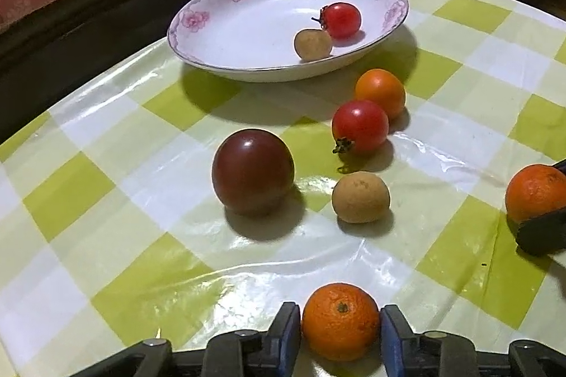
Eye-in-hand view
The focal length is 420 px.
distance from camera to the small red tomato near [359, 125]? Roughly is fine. 8 in
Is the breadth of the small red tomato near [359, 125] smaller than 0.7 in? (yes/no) no
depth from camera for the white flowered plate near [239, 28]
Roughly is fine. 12 in
